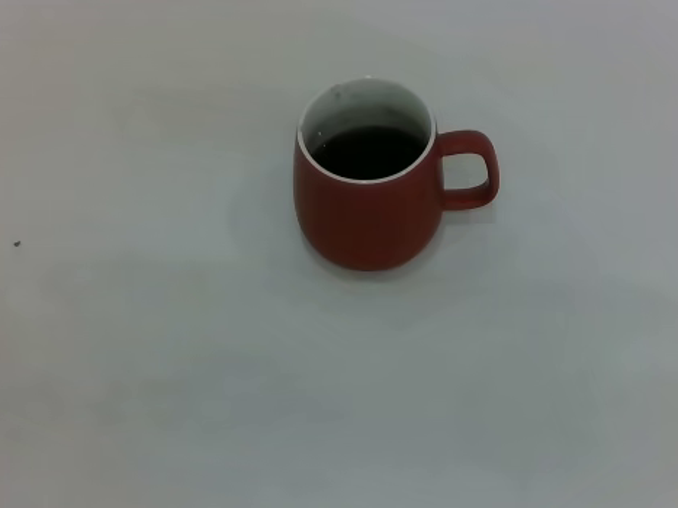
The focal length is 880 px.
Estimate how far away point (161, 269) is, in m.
0.567
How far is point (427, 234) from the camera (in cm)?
55.0
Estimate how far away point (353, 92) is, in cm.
53.8
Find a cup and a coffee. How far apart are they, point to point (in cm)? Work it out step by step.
Cup: pixel (368, 224), depth ≈ 51.5 cm
Coffee: pixel (368, 151), depth ≈ 56.6 cm
Offset in the image plane ≈ 5.4 cm
Depth offset = 56.6 - 51.5 = 5.1 cm
Total distance = √(offset in the image plane² + depth offset²) = √(5.4² + 5.1²) = 7.4 cm
